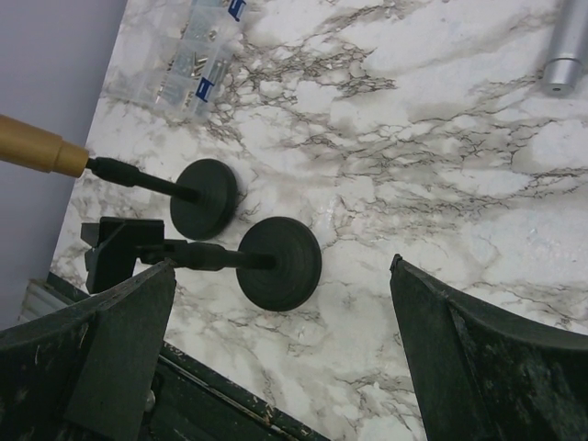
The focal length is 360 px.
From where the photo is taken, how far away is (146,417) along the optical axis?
48.4cm

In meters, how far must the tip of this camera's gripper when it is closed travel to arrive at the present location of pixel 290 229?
0.263

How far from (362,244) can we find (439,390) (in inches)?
11.18

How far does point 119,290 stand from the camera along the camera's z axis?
0.363 ft

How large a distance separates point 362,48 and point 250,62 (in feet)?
0.533

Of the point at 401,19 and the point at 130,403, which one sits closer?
the point at 130,403

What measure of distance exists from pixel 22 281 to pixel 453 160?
2.488 ft

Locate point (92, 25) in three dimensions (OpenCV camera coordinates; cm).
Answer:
(-38.3, -37.0, 66.9)

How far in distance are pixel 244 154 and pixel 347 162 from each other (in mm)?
146

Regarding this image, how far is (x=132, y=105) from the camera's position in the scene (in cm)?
60.8

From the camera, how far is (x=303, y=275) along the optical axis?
394 mm

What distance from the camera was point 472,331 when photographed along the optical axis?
82mm

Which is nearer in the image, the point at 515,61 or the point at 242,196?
the point at 515,61

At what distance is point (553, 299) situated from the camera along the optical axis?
29.7cm

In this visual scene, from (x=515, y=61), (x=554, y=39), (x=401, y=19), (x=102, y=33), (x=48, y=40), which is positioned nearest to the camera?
(x=554, y=39)

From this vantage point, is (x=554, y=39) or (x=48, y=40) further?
(x=48, y=40)

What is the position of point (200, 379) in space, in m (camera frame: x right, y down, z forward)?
(-0.123, 0.202, 0.459)

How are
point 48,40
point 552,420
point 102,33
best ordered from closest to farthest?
point 552,420 → point 48,40 → point 102,33

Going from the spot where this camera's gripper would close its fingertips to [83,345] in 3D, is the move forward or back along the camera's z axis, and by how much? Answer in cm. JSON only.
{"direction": "back", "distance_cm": 6.3}

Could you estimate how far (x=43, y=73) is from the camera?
0.622 m

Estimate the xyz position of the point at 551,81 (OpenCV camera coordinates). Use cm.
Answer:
(21.6, -12.0, 30.2)

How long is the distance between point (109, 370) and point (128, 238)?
0.132 metres

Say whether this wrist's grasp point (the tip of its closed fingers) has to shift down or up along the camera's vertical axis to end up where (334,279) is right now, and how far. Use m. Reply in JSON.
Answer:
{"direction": "down", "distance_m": 0.042}

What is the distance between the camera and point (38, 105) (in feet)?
2.050

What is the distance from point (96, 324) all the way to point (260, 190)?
370mm

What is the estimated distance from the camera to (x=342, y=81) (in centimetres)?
42.3

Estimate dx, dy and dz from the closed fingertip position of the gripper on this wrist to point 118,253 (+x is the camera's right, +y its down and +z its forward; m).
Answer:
(-0.110, 0.000, 0.085)
